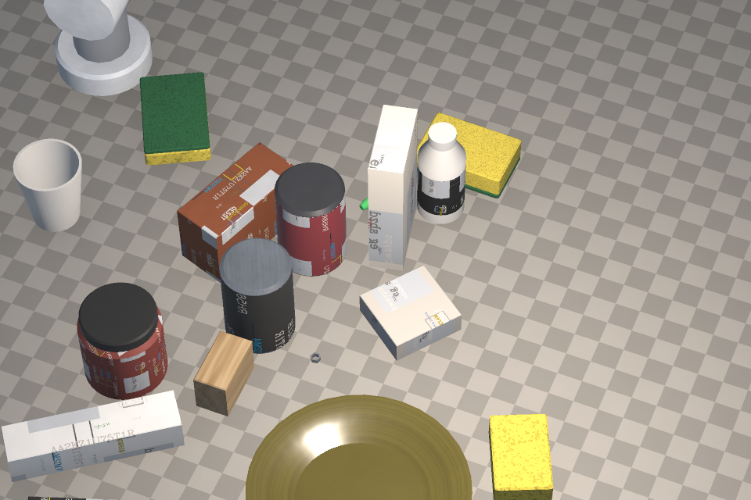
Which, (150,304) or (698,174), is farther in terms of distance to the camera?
(698,174)

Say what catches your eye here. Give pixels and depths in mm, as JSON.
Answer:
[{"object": "can", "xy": [258, 294], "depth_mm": 2307}]

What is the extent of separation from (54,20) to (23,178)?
0.194m

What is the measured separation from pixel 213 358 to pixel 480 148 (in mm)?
407

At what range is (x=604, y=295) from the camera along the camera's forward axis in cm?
243.6

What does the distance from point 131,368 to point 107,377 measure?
30mm

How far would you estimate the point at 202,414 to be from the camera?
2346 mm

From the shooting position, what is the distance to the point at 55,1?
8.257ft

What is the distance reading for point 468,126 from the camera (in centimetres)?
254.1

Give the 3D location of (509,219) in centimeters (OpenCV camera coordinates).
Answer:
(14.7, -3.3, 250.1)

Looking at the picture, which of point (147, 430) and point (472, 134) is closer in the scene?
point (147, 430)

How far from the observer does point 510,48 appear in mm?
2658

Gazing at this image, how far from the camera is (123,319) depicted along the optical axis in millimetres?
2299

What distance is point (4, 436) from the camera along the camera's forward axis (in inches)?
89.96

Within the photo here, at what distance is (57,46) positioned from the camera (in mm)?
2617

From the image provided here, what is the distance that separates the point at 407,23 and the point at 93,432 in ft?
2.223

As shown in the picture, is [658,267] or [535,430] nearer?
[535,430]

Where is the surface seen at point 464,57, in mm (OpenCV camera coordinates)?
(103, -223, 2649)
